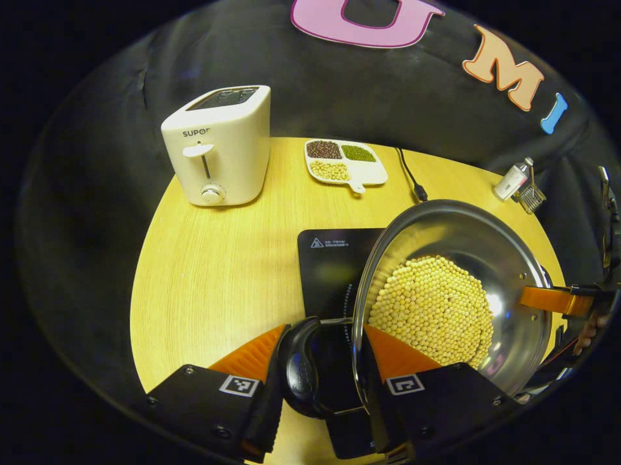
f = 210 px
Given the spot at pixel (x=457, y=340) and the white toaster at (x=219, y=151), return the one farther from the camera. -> white toaster at (x=219, y=151)
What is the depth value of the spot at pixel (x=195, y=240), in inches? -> 10.4
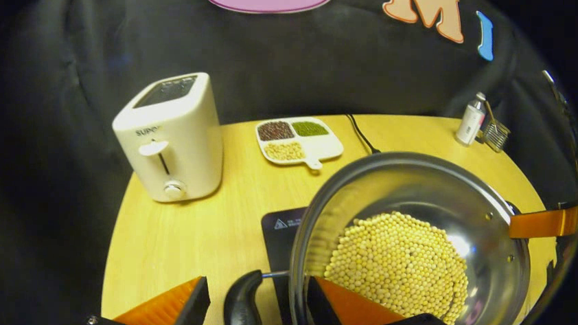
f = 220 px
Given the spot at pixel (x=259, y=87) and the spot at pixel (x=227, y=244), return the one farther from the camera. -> spot at pixel (x=259, y=87)
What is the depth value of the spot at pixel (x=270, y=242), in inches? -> 8.8
